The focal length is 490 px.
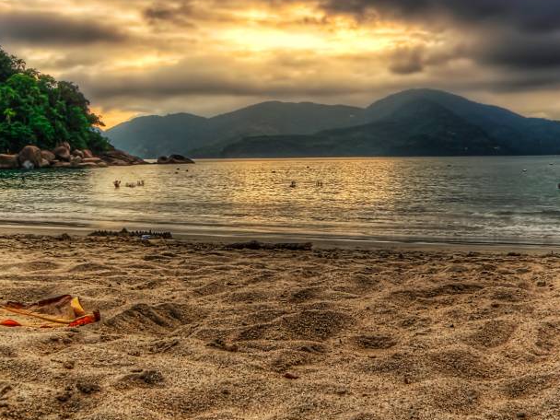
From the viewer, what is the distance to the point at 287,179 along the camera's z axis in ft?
195

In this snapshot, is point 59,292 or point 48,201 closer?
point 59,292

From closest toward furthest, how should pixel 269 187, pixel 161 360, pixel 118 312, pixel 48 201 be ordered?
pixel 161 360, pixel 118 312, pixel 48 201, pixel 269 187

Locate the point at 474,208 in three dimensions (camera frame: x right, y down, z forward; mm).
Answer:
(9316, -86, 23339)

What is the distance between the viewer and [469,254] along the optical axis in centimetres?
1119

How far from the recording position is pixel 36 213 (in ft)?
67.4

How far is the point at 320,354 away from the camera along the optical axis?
16.1 feet

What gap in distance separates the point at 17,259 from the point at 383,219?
1343 centimetres

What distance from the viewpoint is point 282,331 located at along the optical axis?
5.51 metres

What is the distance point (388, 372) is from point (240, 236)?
1050 cm

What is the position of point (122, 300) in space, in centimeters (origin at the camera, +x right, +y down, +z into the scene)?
(-204, 117, 653)

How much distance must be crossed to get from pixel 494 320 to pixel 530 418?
2.23m

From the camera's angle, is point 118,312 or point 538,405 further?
point 118,312

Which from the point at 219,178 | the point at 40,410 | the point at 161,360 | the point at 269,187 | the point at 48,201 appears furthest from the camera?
the point at 219,178

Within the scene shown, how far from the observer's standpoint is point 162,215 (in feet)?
69.1

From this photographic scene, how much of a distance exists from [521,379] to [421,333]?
135 cm

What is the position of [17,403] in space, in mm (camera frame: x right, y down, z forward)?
(-1837, 1348, 3589)

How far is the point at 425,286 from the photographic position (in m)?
7.42

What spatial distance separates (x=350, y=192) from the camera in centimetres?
3610

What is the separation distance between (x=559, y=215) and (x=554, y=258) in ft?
39.0

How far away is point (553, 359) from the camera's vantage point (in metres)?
4.55

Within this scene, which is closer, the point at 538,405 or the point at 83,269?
the point at 538,405

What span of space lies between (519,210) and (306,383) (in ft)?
70.3
